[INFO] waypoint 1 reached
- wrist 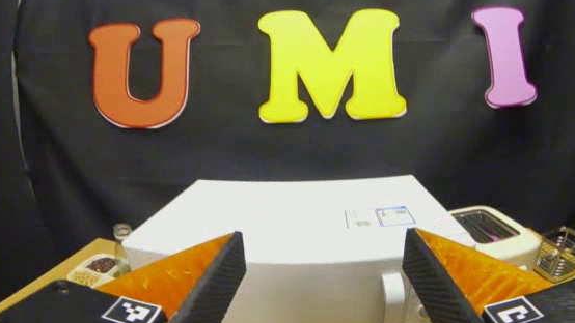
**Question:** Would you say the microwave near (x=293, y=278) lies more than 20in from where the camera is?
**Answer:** no

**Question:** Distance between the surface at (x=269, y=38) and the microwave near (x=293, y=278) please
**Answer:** 23.1in

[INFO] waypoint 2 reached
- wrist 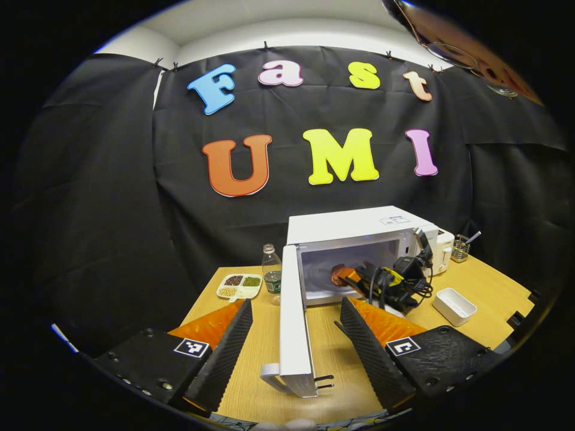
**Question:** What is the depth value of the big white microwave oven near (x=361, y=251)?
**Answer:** 23.8in

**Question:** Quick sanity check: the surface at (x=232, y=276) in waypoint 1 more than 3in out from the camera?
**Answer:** yes

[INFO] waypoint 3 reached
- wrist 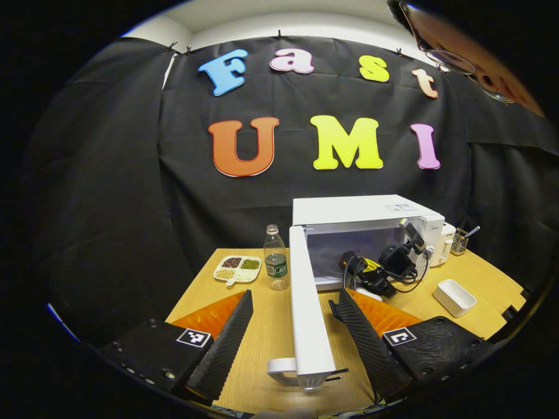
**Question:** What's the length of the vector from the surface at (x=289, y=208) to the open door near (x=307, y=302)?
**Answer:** 25.5in

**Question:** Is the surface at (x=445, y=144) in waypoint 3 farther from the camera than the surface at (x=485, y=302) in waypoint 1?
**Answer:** yes

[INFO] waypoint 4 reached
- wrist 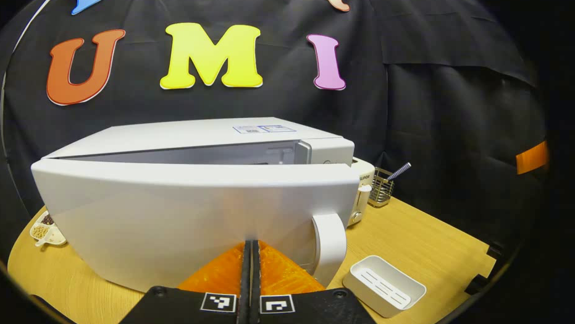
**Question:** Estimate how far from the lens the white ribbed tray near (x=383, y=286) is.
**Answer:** 9.3in

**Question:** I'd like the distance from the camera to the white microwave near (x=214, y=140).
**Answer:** 8.0in

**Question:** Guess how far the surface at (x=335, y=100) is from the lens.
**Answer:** 30.4in

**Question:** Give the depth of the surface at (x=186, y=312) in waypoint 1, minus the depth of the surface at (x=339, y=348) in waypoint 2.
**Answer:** -8.9in

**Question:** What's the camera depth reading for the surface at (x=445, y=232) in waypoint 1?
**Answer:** 12.7in

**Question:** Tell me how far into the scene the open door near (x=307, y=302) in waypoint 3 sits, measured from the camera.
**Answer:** 6.2in

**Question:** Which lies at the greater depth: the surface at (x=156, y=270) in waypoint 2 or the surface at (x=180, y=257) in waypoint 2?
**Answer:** the surface at (x=180, y=257) in waypoint 2

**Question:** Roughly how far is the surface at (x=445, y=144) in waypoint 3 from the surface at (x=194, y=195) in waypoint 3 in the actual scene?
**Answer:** 52.7in

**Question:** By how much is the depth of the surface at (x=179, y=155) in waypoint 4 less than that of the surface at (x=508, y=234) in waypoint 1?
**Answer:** 10.1in

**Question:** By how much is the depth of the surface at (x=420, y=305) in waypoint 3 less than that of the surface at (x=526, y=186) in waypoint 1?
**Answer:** 15.6in

